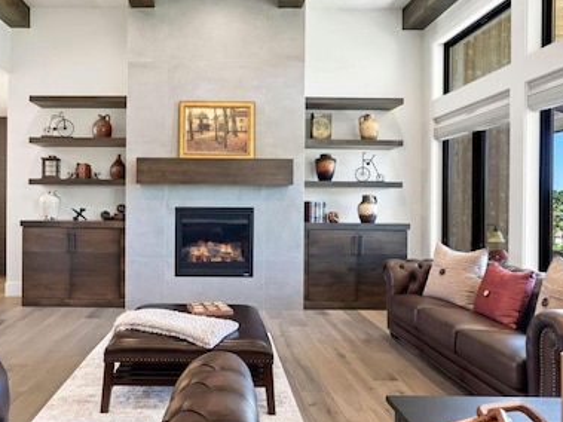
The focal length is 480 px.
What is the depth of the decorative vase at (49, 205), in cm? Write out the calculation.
Edges: (49, 190), (49, 220)
Physical span ≈ 37.0 cm
Span in the image = 220 - 190 = 30 px
Distance = focal length * physical span / span in the image = 480 * 37.0 / 30 = 592.0 cm
